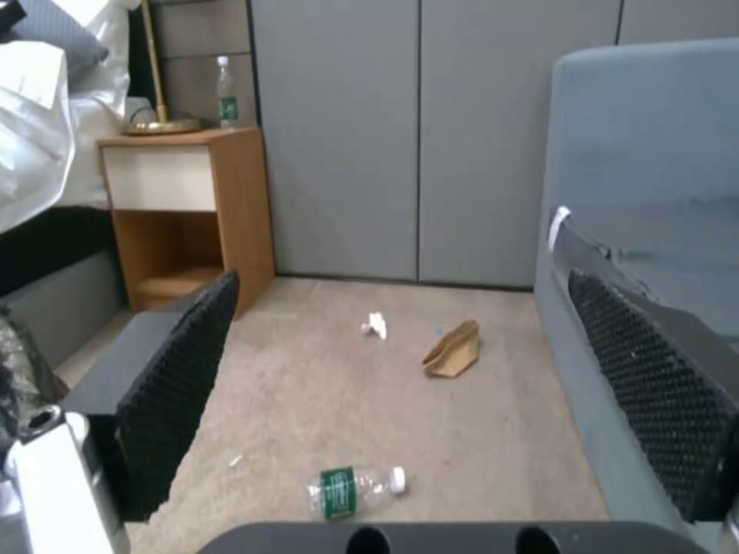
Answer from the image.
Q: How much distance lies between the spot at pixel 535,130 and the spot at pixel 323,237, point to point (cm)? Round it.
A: 80
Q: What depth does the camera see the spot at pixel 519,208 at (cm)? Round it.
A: 128
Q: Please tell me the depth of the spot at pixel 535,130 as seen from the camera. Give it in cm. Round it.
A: 119
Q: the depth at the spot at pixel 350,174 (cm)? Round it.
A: 137
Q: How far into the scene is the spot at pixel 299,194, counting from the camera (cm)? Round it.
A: 144
